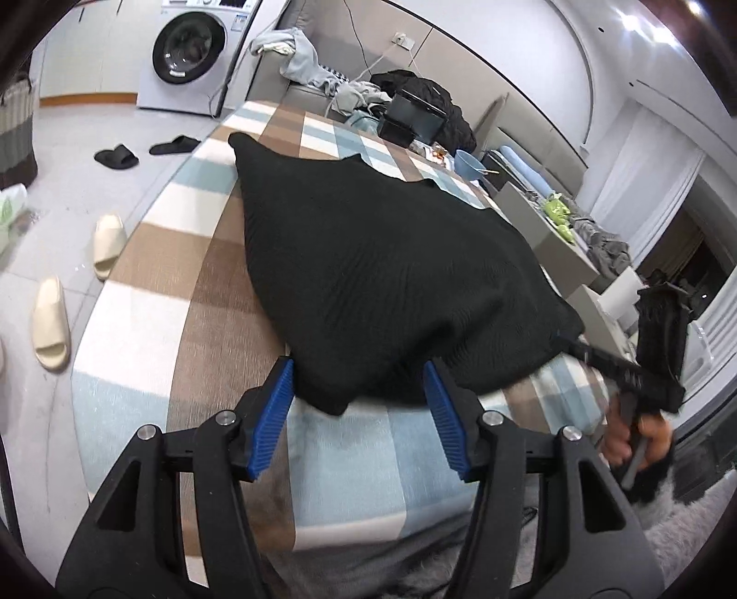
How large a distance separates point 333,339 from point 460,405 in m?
0.096

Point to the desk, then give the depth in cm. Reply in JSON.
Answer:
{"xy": [152, 318], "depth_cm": 14.1}

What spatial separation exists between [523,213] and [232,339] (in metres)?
1.094

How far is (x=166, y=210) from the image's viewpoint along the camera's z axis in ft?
0.651

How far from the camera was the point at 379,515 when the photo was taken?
122mm

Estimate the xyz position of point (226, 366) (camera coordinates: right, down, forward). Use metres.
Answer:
(-0.076, 0.044, 0.147)

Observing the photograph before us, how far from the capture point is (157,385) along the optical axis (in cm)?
11.8

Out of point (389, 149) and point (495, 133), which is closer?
point (389, 149)

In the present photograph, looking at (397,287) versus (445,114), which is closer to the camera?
(397,287)

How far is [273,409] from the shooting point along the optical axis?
0.288ft

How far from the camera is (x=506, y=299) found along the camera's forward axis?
321 millimetres

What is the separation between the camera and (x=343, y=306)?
0.185m

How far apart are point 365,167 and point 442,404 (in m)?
0.362

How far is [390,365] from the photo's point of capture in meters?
0.168

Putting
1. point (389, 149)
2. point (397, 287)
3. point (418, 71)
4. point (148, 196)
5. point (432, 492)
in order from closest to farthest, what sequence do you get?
point (432, 492)
point (397, 287)
point (389, 149)
point (148, 196)
point (418, 71)

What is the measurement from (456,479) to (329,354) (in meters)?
0.126

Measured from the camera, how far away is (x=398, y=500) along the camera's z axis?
0.132m

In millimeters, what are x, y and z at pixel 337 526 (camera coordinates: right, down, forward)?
(-11, 124, 110)
